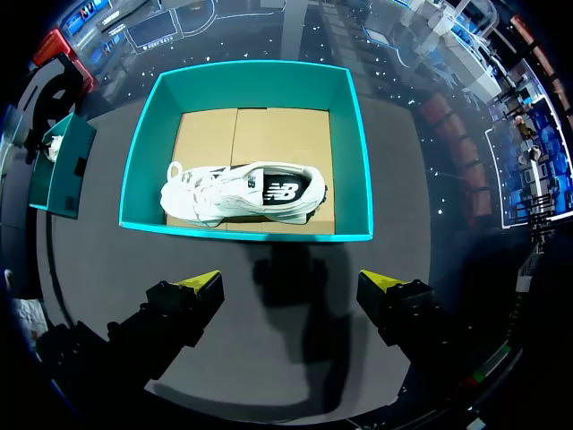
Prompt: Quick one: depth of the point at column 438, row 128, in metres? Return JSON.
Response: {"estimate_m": 0.459}

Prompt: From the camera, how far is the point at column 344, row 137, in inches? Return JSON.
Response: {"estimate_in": 12.3}

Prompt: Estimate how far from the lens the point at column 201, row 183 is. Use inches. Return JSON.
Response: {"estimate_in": 11.0}

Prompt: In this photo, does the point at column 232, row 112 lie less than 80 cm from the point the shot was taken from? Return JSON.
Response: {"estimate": true}

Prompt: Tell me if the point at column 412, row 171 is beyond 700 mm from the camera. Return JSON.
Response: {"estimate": false}

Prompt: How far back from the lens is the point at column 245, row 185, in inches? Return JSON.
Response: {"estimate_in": 10.2}

